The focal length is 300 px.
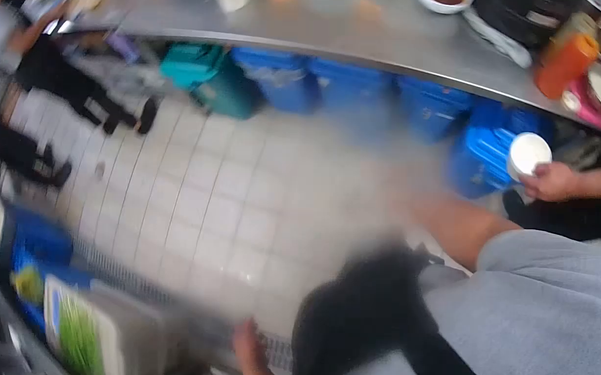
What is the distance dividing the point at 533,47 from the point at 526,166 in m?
0.36

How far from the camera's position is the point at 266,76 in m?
1.15

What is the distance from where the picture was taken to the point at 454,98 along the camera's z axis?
3.034ft

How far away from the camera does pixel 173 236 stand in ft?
5.02

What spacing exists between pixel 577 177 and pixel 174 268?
1707 millimetres

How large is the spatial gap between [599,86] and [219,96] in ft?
4.95

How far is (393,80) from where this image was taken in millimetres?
952

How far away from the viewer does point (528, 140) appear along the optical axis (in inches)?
21.61

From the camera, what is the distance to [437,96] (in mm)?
939

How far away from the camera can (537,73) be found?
604mm

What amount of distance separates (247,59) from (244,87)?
0.918 ft

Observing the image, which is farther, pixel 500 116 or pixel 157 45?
pixel 157 45

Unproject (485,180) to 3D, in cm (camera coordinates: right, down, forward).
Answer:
(64.8, -1.3, 91.9)

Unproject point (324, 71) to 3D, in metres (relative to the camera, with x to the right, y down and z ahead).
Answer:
(0.079, -0.422, 1.040)

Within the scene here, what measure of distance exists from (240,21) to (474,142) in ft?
2.88

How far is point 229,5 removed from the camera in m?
0.83

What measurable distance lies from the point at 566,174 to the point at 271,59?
38.26 inches

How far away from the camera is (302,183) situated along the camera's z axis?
1484 mm

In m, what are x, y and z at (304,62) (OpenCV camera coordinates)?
(0.005, -0.437, 0.997)
